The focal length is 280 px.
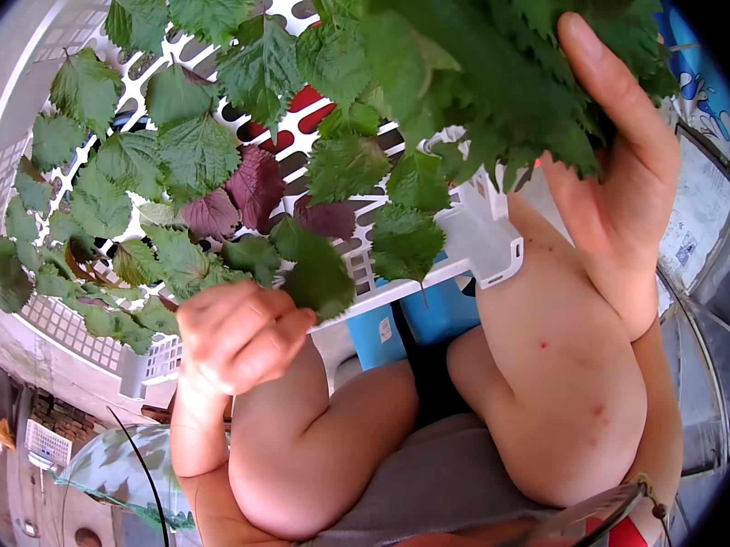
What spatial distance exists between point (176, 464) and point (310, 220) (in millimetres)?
337

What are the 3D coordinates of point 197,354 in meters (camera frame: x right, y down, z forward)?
(-0.101, 0.049, 0.143)

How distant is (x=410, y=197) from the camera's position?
0.252m

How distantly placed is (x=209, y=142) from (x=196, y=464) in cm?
33.1

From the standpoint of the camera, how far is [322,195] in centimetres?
23.1

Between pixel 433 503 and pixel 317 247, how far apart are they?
0.236 meters

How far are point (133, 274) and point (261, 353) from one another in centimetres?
21.3

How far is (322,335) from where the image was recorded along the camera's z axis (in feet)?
3.042

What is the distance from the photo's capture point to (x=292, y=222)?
9.67 inches

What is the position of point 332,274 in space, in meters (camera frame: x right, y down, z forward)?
(-0.024, 0.001, 0.205)

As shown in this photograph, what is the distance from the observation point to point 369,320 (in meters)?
0.626

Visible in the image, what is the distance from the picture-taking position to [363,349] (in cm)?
63.2

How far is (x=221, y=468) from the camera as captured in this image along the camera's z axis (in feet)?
0.746

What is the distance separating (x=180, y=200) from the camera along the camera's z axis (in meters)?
0.183

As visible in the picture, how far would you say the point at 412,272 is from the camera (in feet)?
0.789

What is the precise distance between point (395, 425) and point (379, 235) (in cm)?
21.5

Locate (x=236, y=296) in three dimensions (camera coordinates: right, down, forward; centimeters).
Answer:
(-7.8, 1.4, 15.7)

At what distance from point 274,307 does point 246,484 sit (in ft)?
0.612
